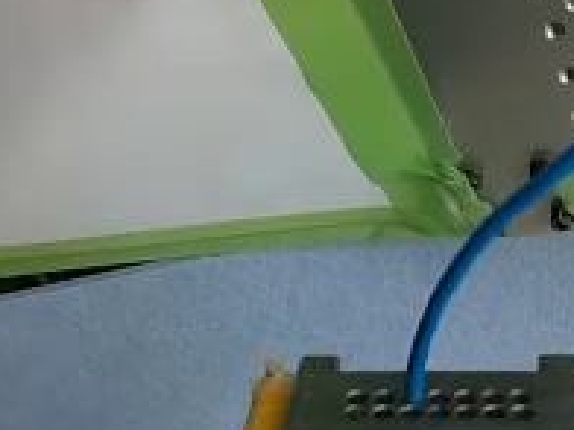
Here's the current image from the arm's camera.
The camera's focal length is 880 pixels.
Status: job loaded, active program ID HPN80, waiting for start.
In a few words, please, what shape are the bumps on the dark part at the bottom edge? Small and rounded
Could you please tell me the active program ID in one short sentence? The active program ID is HPN80.
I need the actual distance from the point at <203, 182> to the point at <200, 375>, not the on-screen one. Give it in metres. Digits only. 0.155
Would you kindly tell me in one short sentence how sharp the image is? The image is somewhat soft and blurry.
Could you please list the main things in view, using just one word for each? Panel, tape, surface, cable, plate, gripper
